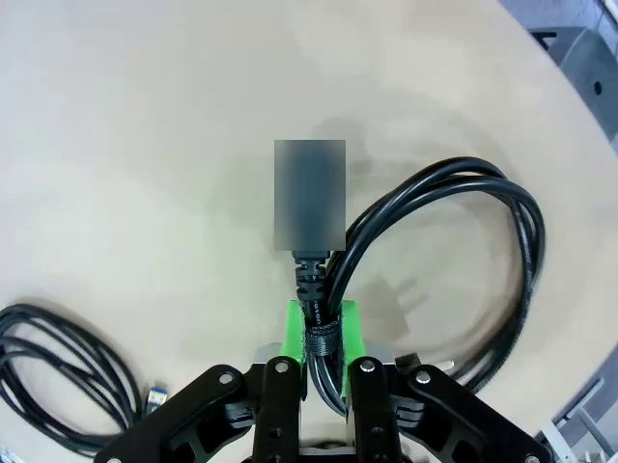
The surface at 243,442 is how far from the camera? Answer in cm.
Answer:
22.8 cm.
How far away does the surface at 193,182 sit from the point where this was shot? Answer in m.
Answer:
0.164 m.
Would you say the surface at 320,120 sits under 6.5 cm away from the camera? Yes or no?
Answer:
No.
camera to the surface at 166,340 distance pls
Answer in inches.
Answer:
7.6 in.
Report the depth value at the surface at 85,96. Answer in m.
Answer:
0.144 m.
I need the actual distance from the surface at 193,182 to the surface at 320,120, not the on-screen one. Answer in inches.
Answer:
2.7 in.
